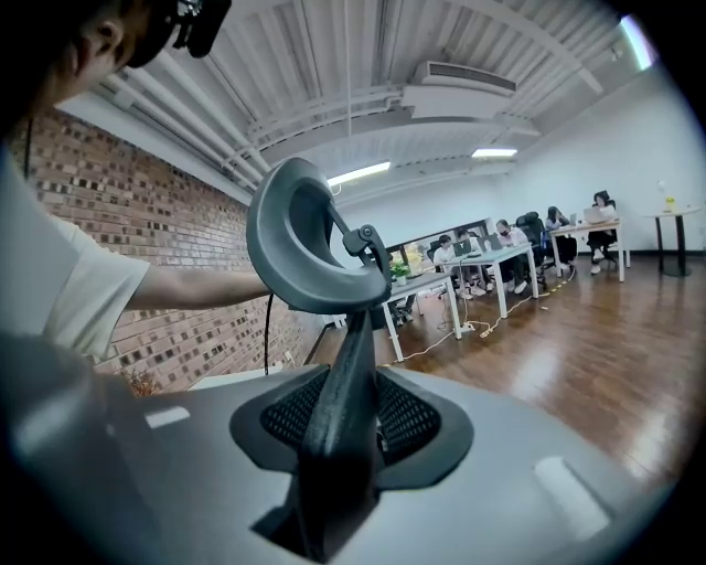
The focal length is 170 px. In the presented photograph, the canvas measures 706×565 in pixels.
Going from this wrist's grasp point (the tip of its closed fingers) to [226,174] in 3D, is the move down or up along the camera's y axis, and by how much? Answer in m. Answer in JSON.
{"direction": "up", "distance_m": 1.378}

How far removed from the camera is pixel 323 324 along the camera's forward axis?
3.78m

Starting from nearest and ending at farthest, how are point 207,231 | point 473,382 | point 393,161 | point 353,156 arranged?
point 473,382 < point 207,231 < point 353,156 < point 393,161

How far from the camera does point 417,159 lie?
3.02 metres

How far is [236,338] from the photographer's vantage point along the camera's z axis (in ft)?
3.90

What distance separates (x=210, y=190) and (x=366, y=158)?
102.53 inches

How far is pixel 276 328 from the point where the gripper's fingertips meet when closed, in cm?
203.2

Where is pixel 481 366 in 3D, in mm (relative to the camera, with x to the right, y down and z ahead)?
(1077, 710, 1129)

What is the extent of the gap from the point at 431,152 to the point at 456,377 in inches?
157.70

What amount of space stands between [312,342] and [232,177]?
9.110 feet

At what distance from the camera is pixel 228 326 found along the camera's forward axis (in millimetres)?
1152

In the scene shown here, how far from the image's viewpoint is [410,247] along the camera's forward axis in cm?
382.4

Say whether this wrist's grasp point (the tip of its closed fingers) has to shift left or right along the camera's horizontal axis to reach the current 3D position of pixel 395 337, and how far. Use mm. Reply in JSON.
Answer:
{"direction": "right", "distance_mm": 430}

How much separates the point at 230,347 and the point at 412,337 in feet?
6.71

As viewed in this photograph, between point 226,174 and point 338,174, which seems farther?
point 338,174

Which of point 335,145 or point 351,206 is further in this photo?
point 351,206

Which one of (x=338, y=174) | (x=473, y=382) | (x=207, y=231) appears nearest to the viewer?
(x=473, y=382)

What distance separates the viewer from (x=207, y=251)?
44.28 inches

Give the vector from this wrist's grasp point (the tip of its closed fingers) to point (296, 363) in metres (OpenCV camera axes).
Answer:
(-0.750, 0.989, 1.875)

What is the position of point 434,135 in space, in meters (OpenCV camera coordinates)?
(1.437, -2.680, 2.259)

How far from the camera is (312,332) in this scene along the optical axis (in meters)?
2.94

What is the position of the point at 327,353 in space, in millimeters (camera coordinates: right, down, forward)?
(-427, 1096, 2468)

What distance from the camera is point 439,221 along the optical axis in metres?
3.60

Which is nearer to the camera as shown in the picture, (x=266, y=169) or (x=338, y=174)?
(x=266, y=169)

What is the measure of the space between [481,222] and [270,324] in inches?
204.76

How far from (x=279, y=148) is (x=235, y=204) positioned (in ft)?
3.01

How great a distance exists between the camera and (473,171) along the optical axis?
9.691ft
